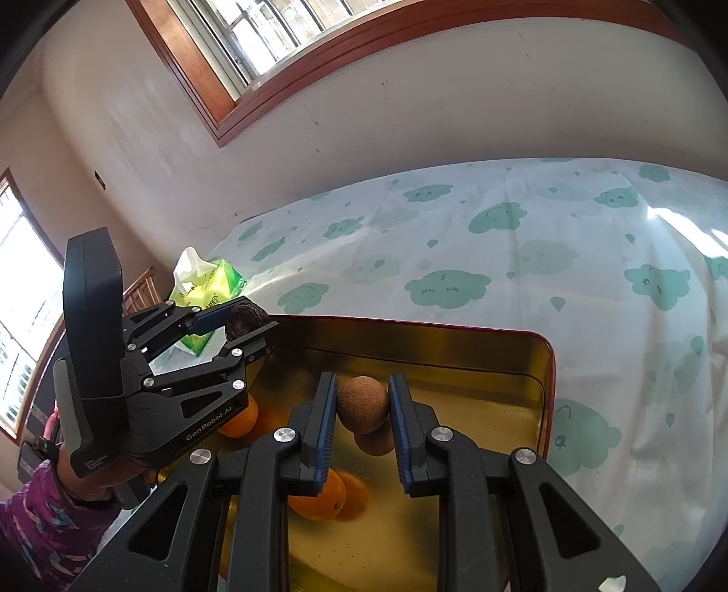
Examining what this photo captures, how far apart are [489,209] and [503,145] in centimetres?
24.7

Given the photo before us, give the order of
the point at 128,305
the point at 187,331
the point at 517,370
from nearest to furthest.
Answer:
the point at 517,370 → the point at 187,331 → the point at 128,305

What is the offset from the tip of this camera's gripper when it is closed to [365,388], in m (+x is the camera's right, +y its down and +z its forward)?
(0.000, -0.005, -0.019)

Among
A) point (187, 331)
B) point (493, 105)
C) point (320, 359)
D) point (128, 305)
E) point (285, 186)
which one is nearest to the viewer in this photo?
point (187, 331)

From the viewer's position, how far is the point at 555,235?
20.3cm

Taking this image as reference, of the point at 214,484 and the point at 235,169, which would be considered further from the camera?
the point at 235,169

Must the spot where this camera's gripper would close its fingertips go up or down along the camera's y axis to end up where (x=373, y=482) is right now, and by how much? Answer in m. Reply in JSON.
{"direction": "down", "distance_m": 0.067}

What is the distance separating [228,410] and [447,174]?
0.386m

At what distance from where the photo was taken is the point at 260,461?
0.067m

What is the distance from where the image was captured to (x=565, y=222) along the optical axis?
206mm

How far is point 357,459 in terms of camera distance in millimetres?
160

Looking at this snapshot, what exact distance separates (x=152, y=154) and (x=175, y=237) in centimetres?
66.7

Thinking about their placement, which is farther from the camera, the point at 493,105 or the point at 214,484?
the point at 493,105

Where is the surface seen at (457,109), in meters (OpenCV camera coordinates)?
(0.164, -0.350, 0.377)

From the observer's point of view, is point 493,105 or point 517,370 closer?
point 517,370

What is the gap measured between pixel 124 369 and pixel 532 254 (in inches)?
12.26

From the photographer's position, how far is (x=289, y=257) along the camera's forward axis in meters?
0.386

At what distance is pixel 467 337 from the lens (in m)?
0.137

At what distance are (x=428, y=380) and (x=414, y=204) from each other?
0.786ft

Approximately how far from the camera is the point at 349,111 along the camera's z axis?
46.8 centimetres

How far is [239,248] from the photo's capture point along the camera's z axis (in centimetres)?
52.1

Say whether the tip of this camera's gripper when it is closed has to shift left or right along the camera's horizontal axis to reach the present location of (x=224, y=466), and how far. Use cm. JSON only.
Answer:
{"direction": "left", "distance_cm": 4.2}

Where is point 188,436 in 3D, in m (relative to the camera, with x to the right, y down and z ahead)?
(-0.091, 0.066, 0.115)

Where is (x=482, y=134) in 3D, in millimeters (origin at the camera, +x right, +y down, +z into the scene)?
(212, -311, 392)

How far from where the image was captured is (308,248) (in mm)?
376

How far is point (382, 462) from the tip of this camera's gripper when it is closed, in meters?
0.061

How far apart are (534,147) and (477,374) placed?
0.439 metres
